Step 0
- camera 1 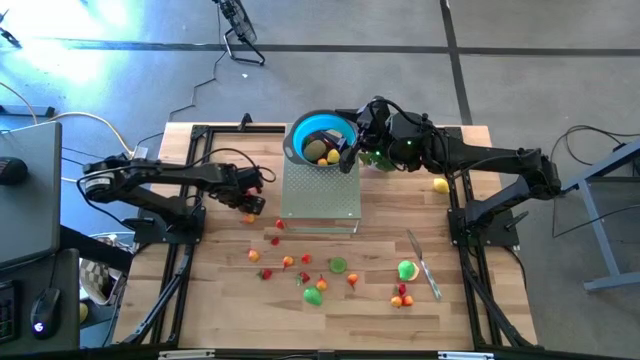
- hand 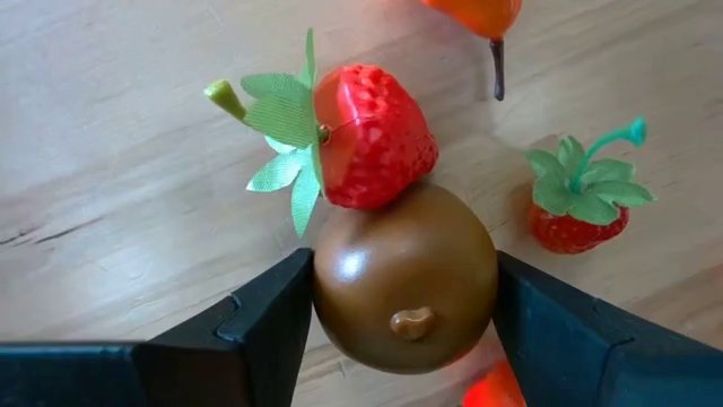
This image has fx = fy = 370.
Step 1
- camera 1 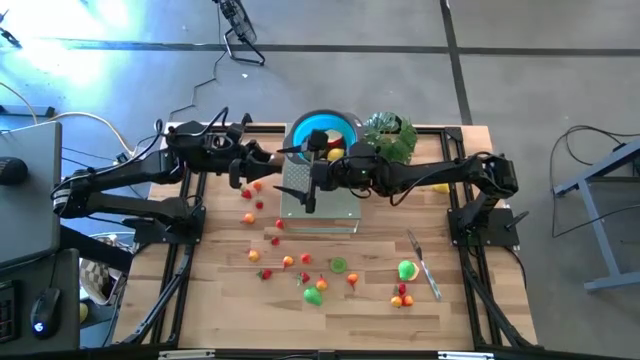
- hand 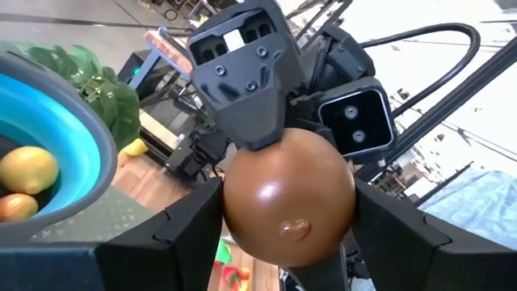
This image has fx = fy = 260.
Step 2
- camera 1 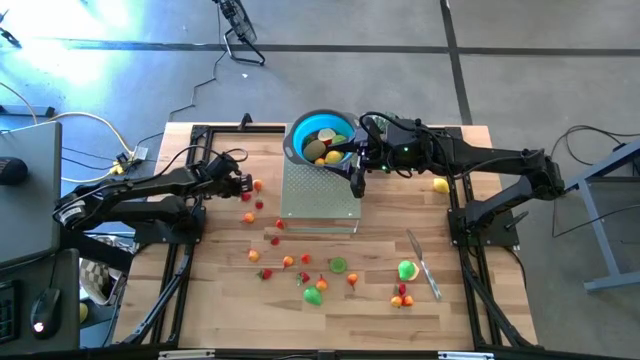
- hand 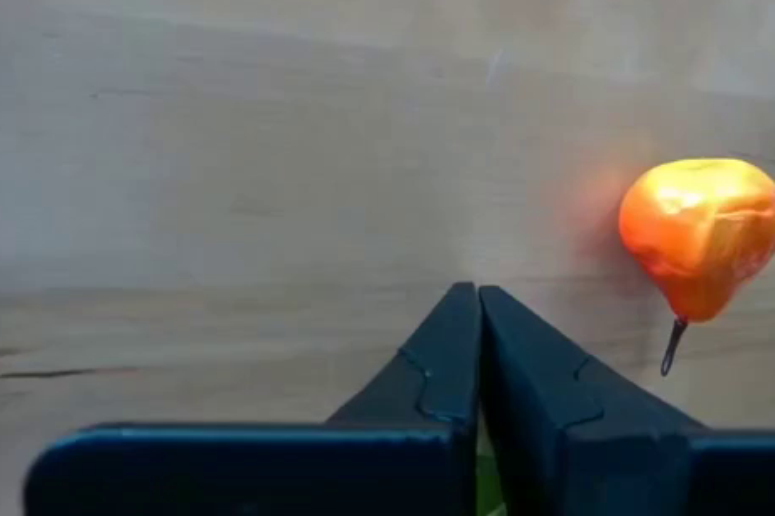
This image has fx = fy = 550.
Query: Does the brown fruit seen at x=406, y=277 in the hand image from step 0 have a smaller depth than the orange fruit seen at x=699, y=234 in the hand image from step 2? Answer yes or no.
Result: yes
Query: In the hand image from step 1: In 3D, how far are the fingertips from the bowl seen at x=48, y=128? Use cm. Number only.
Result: 29.3
